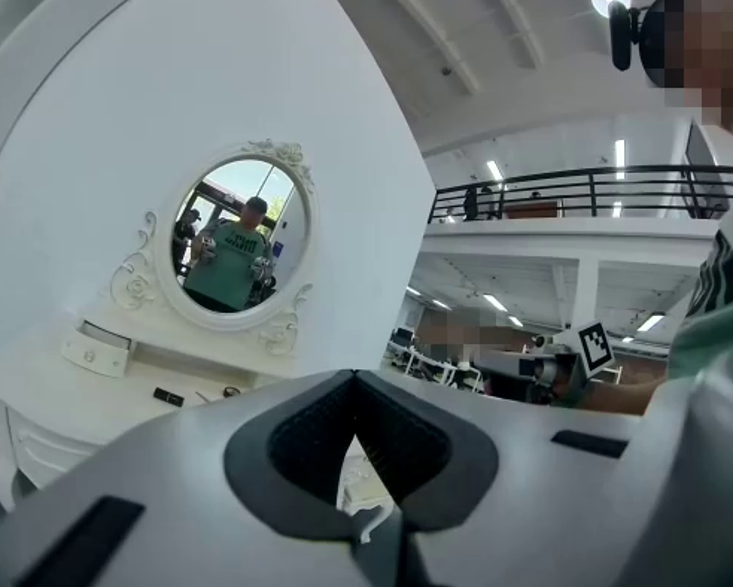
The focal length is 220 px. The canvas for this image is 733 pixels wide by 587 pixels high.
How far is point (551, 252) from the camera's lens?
2.331 meters

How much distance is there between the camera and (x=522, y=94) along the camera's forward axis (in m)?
2.822

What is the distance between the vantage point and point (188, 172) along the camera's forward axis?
500mm

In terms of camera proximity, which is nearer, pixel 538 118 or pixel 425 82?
pixel 538 118

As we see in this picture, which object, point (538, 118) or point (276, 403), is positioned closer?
point (276, 403)

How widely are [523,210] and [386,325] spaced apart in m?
3.112

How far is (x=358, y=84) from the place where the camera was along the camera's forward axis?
81.2 cm

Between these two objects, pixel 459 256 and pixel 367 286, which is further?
pixel 459 256

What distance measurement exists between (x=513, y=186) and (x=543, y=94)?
86.12 inches

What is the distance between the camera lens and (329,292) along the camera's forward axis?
925 mm

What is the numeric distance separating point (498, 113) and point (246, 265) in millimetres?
5321

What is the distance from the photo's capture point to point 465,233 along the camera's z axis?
10.714 feet

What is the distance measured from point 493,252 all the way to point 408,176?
7.874 feet

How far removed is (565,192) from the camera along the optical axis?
265.5 cm

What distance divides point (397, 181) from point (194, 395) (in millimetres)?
1226

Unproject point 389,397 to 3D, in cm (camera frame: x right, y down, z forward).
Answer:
(0.9, 4.1, 8.6)

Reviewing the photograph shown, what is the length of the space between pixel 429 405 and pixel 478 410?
16 mm

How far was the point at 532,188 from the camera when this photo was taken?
285.5cm

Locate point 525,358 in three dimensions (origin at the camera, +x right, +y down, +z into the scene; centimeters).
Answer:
(19.0, 8.3, 24.1)

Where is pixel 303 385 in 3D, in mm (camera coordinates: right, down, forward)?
(-27, 41, 96)

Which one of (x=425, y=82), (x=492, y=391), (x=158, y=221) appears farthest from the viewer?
(x=425, y=82)

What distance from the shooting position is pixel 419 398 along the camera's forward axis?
80 millimetres

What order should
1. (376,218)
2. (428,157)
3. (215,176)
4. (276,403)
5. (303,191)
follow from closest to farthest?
(276,403) < (215,176) < (303,191) < (376,218) < (428,157)
